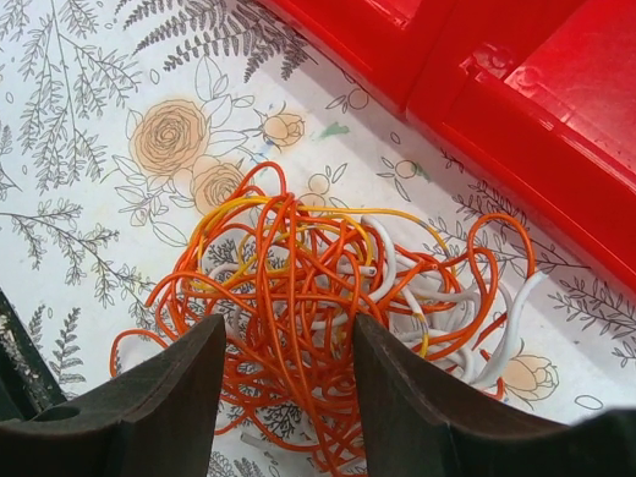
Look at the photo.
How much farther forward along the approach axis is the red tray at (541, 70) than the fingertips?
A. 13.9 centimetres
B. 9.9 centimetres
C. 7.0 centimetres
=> B. 9.9 centimetres
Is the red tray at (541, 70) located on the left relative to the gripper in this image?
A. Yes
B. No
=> B. No
